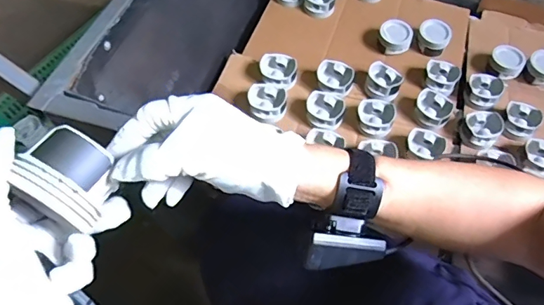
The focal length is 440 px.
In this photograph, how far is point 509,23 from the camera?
1.026 m

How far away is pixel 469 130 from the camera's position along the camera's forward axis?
84.1 centimetres

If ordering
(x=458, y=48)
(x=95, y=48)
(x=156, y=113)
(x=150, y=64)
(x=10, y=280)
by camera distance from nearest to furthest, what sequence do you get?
(x=10, y=280), (x=156, y=113), (x=95, y=48), (x=150, y=64), (x=458, y=48)

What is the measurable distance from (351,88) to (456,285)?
0.524 m

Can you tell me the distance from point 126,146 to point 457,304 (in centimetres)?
36.3

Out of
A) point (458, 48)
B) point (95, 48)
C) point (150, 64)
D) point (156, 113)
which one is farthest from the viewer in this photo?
point (458, 48)

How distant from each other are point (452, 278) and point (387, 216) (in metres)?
0.204

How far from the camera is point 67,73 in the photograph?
565mm

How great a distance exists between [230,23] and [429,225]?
30.25 inches

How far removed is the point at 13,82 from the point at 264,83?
46.7cm

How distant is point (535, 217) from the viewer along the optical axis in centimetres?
33.1

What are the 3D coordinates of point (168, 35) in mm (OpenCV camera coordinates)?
(-163, -192, 741)

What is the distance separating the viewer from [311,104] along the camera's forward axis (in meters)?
0.902

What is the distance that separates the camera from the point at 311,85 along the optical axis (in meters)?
0.942

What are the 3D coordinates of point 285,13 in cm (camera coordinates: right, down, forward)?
(3.6, -33.4, 104.4)

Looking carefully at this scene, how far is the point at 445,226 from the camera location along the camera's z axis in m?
0.345

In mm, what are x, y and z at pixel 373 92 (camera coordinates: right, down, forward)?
(215, -125, 903)

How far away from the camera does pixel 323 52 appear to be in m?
0.996

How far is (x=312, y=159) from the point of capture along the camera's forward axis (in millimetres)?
338

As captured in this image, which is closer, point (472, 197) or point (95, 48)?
point (472, 197)

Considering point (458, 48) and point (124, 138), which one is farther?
point (458, 48)

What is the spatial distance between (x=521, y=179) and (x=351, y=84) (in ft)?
1.946

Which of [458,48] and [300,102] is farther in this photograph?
[458,48]
